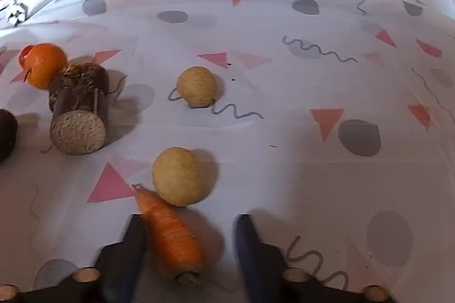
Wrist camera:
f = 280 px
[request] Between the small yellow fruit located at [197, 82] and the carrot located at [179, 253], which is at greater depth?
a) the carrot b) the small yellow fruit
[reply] b)
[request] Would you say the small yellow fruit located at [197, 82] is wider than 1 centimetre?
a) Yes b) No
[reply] a)
